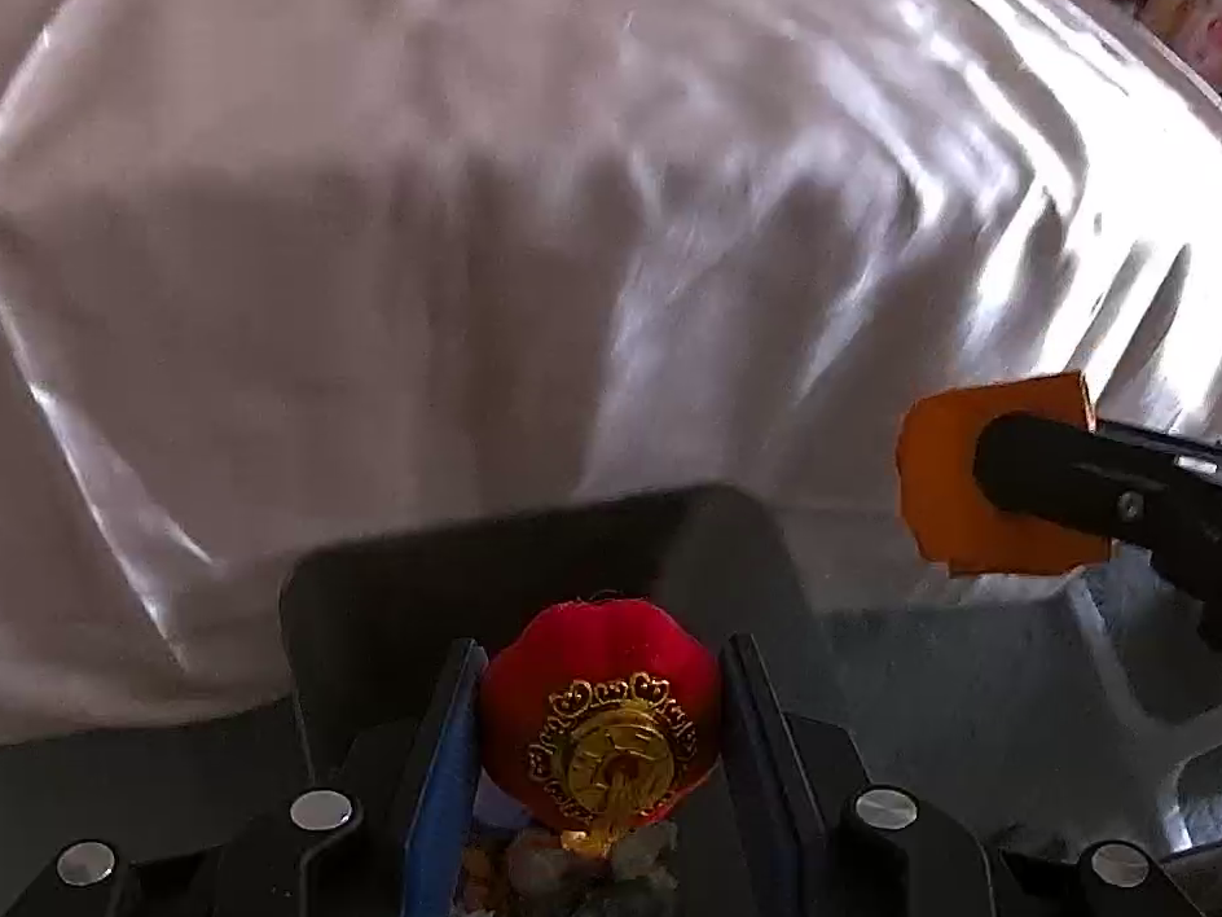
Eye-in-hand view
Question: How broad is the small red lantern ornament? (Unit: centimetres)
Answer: 3.4cm.

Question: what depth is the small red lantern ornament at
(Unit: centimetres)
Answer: 10.2cm.

